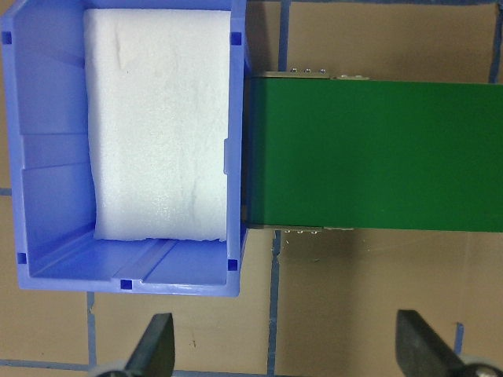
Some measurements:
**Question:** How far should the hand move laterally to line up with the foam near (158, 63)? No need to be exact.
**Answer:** 12 centimeters left

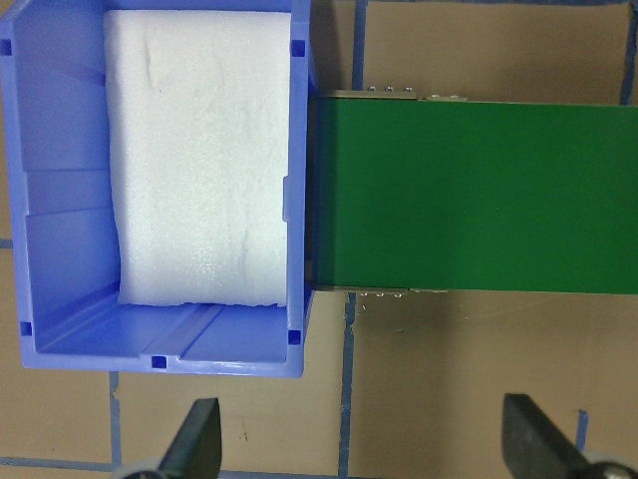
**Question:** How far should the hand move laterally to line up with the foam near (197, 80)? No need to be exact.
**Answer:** 12 centimeters left

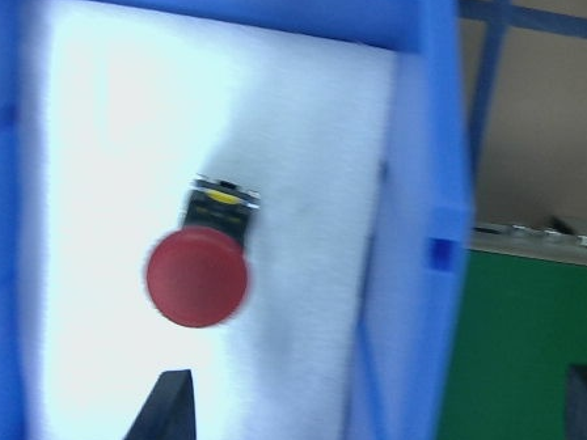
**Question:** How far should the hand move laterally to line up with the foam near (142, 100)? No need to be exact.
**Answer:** 9 centimeters left

